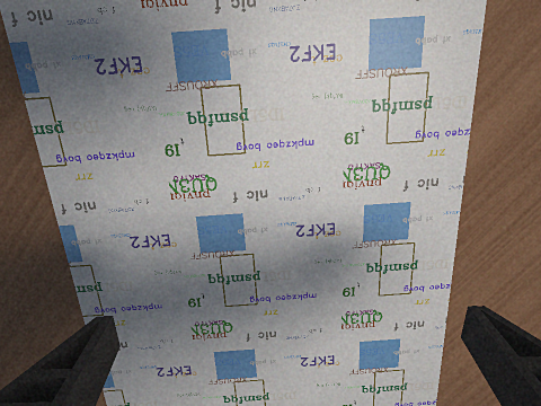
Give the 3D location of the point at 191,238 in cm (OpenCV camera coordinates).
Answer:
(-3.0, 1.3, 14.6)

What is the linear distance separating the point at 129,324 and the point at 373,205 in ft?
0.36

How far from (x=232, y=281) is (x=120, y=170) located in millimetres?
60

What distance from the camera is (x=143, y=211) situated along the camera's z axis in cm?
14.1

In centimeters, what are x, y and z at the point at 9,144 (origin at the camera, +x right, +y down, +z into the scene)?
(-10.0, -2.2, 14.6)

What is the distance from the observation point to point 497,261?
0.571 ft

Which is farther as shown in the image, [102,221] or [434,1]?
[102,221]

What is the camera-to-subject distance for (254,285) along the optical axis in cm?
15.4

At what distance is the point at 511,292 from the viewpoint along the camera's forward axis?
18.0 cm

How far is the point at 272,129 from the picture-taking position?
0.436 feet

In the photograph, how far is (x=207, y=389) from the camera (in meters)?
0.17

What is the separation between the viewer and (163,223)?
14.3cm

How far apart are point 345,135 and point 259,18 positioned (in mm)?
47

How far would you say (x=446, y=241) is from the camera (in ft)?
0.50
